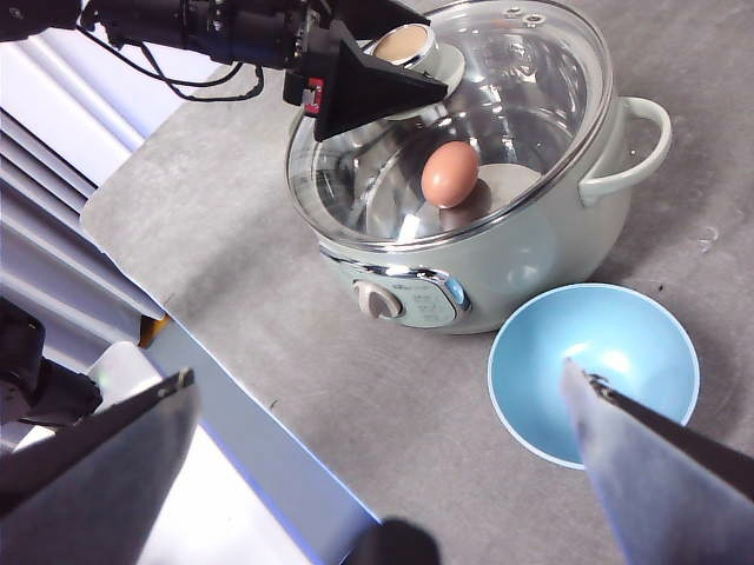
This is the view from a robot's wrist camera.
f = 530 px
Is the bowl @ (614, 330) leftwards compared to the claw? No
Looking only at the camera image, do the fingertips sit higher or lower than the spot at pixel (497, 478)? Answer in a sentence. In the camera image, the fingertips appear higher than the spot at pixel (497, 478).
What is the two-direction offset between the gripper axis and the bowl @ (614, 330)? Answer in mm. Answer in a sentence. To center the bowl @ (614, 330) on the tool axis, the gripper moves 154 millimeters to the right and 89 millimeters down.
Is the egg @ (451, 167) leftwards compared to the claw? No
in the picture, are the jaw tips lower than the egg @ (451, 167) Yes.
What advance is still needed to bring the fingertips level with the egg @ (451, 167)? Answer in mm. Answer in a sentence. For the fingertips to be even with the egg @ (451, 167), the arm must advance 302 millimeters.
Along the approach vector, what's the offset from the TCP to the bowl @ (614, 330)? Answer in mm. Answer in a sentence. For the fingertips to be even with the bowl @ (614, 330), the arm must advance 208 millimeters.
